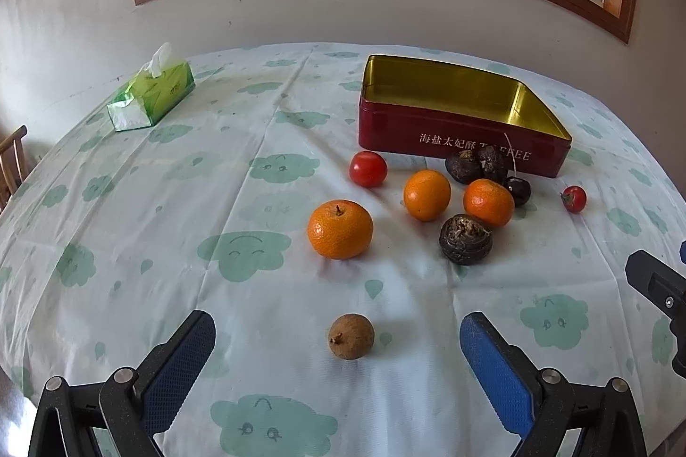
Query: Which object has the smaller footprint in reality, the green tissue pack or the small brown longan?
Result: The small brown longan
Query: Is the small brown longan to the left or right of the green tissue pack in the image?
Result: Right
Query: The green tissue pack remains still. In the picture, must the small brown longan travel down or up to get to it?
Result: Up
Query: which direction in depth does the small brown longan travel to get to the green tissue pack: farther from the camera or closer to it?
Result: Farther
